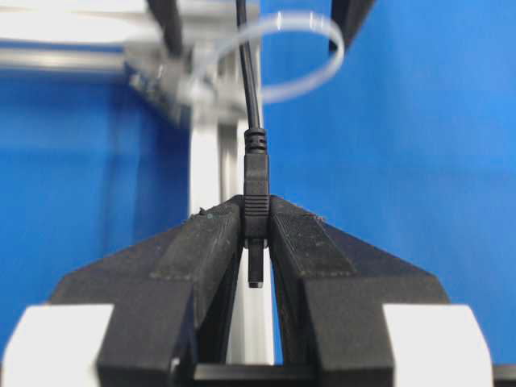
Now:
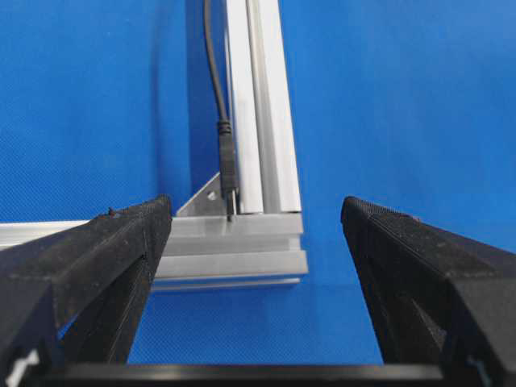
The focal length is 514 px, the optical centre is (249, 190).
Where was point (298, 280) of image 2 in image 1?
out of view
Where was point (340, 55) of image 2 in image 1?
out of view
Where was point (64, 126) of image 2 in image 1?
out of view
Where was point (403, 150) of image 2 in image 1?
out of view
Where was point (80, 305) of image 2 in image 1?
on the gripper
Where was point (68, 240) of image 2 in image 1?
on the gripper
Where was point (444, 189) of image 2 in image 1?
out of view
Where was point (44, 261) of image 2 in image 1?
on the gripper
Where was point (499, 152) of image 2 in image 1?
out of view
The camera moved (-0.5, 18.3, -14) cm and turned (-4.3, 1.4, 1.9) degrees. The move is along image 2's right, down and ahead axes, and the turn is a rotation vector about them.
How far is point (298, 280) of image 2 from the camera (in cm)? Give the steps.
In image 1: out of view, so can't triangulate
Estimated depth ≈ 25.9 cm
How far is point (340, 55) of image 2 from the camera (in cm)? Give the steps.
In image 1: out of view, so can't triangulate
Estimated depth ≈ 32.5 cm
